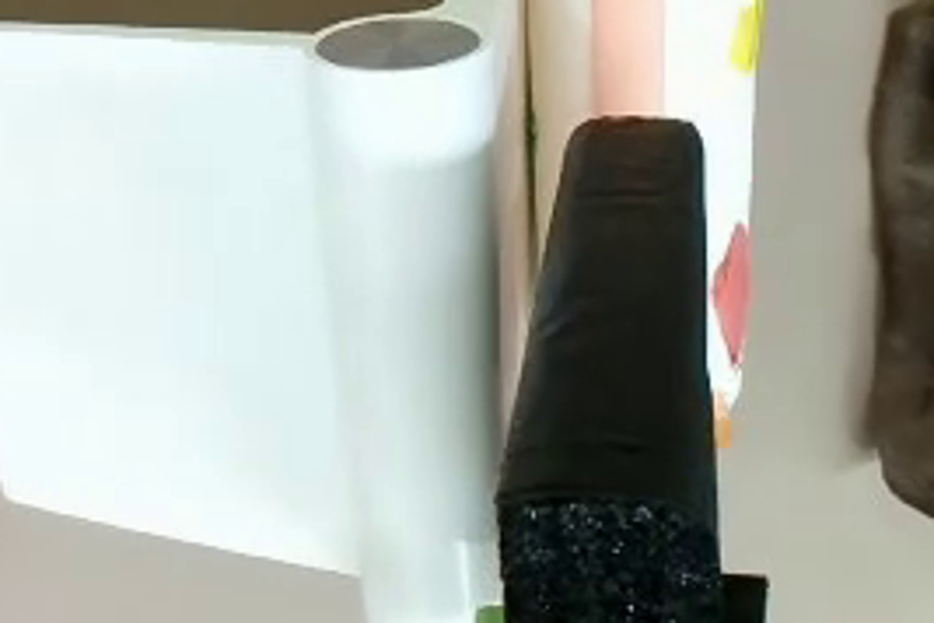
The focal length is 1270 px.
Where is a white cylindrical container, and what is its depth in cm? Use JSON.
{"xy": [404, 85], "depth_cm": 16.0}
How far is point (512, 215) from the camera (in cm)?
18.9
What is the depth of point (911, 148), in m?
0.345
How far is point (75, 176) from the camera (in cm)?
20.1
